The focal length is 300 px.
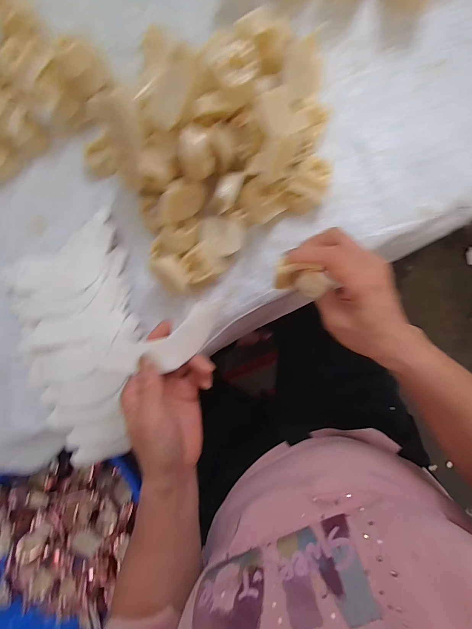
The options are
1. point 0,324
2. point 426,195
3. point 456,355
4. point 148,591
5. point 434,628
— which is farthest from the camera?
point 456,355

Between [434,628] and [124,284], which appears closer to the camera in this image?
[434,628]

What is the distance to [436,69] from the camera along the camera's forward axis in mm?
315

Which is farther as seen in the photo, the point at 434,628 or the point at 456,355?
the point at 456,355

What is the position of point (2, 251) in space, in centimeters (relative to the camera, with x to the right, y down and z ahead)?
(-26.8, -7.2, 34.1)

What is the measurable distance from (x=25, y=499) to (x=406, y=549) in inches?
19.64

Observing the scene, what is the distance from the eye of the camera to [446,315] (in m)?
0.971

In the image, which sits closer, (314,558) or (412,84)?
(314,558)

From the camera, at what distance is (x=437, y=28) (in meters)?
0.314

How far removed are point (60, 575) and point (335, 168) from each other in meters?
0.687

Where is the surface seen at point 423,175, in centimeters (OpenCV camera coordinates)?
(19.3, -14.3, 30.7)

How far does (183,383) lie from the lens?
288 millimetres

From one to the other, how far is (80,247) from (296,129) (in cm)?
25.3

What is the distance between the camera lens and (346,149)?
0.315 metres

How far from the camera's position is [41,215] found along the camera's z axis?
0.341 meters

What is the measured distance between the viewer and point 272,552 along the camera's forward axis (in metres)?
0.233

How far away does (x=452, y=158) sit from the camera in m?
0.304

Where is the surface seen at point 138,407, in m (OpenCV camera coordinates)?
(-0.082, 0.078, 0.249)

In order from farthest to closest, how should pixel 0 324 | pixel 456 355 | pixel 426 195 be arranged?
pixel 456 355 > pixel 0 324 > pixel 426 195

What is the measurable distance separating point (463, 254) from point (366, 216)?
0.879 metres

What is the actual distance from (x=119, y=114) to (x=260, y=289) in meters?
0.197

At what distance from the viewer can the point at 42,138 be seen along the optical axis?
0.352 m

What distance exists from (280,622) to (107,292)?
0.307 m
